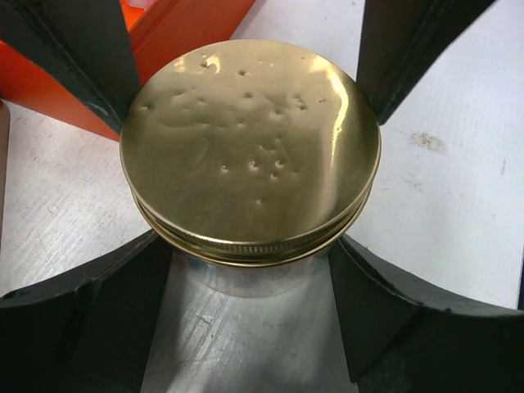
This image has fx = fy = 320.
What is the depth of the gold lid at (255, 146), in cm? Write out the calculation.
Real size ≈ 7.6 cm
Edges: (123, 163), (378, 132)
Size in the image = √((378 − 123)² + (163 − 132)²) = 257 px
Depth = focal length × real size / size in the image = 320 × 7.6 / 257 = 9.5 cm
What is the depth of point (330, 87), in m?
0.106
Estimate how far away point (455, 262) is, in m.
0.149
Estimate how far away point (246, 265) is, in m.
0.089
